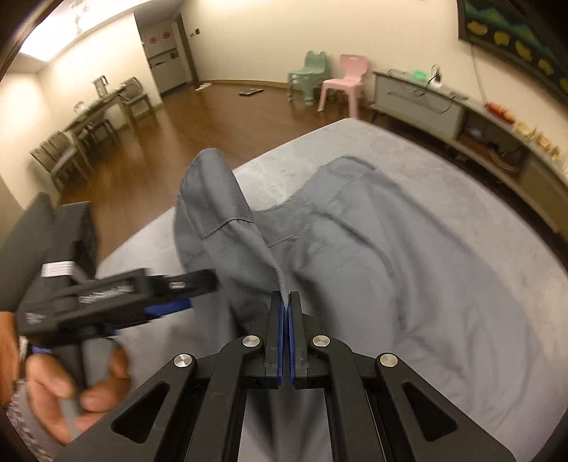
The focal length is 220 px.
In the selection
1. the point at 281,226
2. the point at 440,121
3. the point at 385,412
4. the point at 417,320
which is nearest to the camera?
the point at 385,412

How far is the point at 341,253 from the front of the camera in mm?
247

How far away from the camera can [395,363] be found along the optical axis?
0.061 metres

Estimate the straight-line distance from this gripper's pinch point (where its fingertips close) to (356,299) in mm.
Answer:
112

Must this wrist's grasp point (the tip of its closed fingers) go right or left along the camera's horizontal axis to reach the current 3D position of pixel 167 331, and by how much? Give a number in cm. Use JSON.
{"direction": "left", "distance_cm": 14.9}

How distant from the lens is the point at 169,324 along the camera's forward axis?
0.785 feet

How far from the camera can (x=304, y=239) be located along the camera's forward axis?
270mm

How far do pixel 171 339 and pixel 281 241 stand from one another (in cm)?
19.0

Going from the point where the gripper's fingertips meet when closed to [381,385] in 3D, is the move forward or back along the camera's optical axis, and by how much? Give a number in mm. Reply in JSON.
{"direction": "back", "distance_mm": 74}

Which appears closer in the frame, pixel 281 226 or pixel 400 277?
pixel 400 277

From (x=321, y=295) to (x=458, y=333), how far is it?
0.178 meters

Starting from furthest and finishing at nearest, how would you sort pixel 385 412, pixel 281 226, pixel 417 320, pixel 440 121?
pixel 440 121 → pixel 281 226 → pixel 417 320 → pixel 385 412

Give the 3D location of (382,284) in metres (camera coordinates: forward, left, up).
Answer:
(0.218, -0.108, -0.050)

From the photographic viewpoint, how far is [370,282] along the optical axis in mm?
220

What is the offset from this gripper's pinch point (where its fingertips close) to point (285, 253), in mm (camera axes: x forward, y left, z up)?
(136, -2, 18)

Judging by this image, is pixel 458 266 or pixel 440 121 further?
pixel 440 121

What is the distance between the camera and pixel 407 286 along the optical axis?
0.713ft

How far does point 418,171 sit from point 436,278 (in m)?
0.231

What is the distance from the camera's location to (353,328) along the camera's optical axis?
0.194m

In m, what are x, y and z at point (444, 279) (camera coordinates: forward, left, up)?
(0.215, -0.200, -0.050)

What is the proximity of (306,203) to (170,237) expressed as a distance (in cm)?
22.3

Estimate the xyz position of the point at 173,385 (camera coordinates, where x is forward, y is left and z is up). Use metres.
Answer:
(0.052, 0.035, -0.047)

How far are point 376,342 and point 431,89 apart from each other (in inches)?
52.60

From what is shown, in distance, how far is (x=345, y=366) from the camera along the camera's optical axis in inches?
2.48

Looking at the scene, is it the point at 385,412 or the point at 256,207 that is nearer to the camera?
the point at 385,412

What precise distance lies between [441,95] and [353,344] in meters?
1.329

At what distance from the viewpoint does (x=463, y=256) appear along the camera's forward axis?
0.232m
